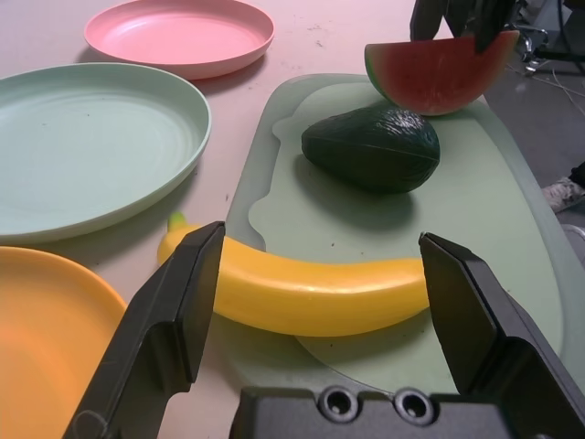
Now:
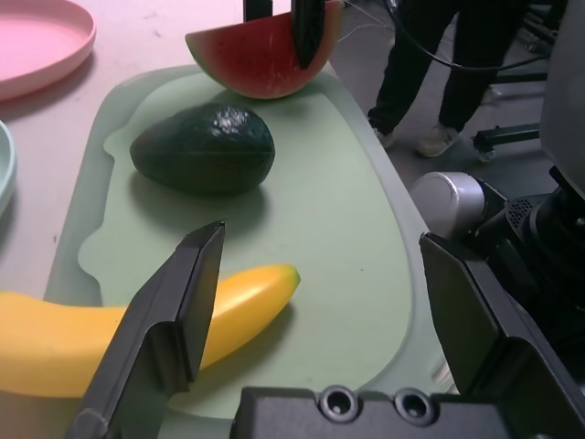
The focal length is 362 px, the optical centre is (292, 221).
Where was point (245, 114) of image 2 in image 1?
[422, 120]
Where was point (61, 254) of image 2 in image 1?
[234, 210]
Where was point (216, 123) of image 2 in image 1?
[397, 122]
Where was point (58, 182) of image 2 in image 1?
[233, 152]
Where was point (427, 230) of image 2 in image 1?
[583, 269]
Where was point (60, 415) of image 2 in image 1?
[229, 338]
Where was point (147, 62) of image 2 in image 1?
[310, 66]
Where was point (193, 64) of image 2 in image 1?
[354, 73]
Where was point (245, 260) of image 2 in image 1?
[393, 252]
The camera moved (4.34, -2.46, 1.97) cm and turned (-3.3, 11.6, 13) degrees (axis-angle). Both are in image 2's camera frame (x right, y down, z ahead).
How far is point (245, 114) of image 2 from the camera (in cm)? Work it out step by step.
Match in image 1: (422, 120)
Lens distortion: small
Without the rotation = (422, 120) rotated by (3.3, -11.6, -13) degrees = (319, 84)
Disparity in x = 319 - 245 = 74 px
Pixels from centre = 319 - 292 = 27 px
Depth = (focal length * move right - pixels from centre * move ahead) / disparity = (362 * 4.34 - 27 * 1.97) / 74 = (1571.08 - 53.19) / 74 = 1517.89 / 74 = 20.5 cm
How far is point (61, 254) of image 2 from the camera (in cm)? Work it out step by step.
Match in image 1: (234, 210)
Lens distortion: small
Without the rotation = (234, 210) rotated by (3.3, -11.6, -13) degrees = (152, 211)
Disparity in x = 152 - 61 = 91 px
Pixels from centre = 152 - 292 = -140 px
Depth = (focal length * move right - pixels from centre * move ahead) / disparity = (362 * 4.34 - (-140) * 1.97) / 91 = (1571.08 - (-275.8)) / 91 = 1846.88 / 91 = 20.3 cm
